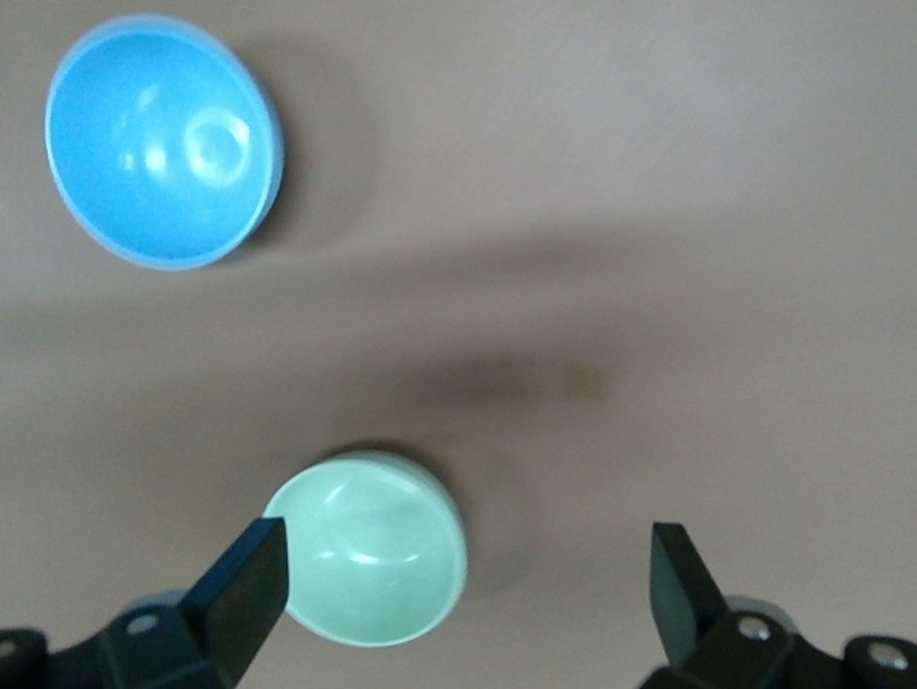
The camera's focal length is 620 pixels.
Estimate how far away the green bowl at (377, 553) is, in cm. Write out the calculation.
True size ≈ 13.3 cm
Opposite edges: (348, 453), (392, 644)
Size in the image = √((392 - 348)² + (644 - 453)²) = 196 px
Distance from the camera = focal length · true size / size in the image = 620 · 13.3 / 196 = 42.1 cm
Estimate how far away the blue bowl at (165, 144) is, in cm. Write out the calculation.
True size ≈ 13.4 cm
Opposite edges: (79, 221), (239, 62)
Size in the image = √((239 - 79)² + (221 - 62)²) = 226 px
Distance from the camera = focal length · true size / size in the image = 620 · 13.4 / 226 = 36.8 cm
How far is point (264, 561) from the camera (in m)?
0.136
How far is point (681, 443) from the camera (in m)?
0.413
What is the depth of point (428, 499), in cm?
40.3
